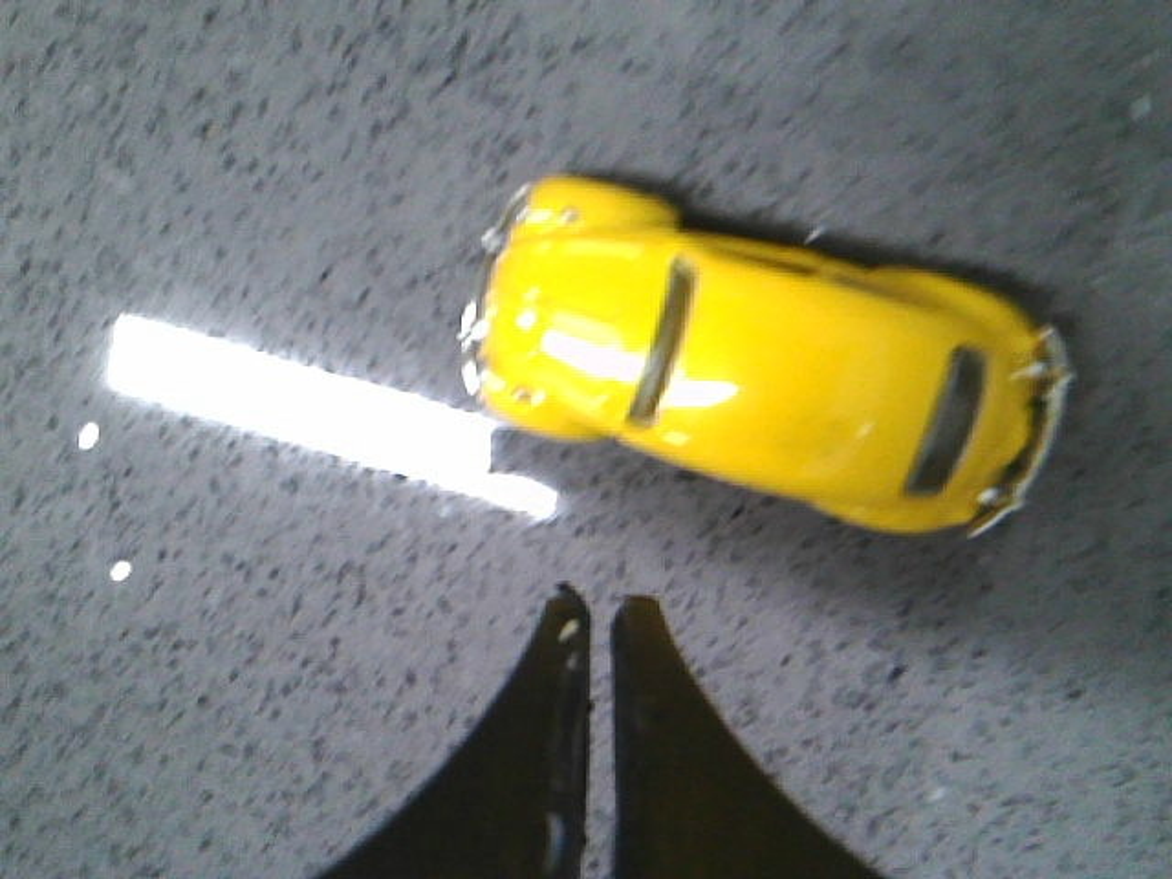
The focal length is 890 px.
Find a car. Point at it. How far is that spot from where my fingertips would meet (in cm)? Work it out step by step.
Where the fingertips would meet: at (598, 663), depth ≈ 11.7 cm
Car: at (881, 394), depth ≈ 15.2 cm
Ahead = object depth − fingertip depth = 15.2 − 11.7 = 3.5 cm
Right of the fingertips ≈ 4.8 cm
Down from the fingertips ≈ -3.6 cm
Distance = √(ahead² + right² + down²) = √(3.5² + 4.8² + (-3.6)²) = 6.9 cm
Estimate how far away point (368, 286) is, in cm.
19.9
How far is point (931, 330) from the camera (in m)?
0.15
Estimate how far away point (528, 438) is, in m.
0.20
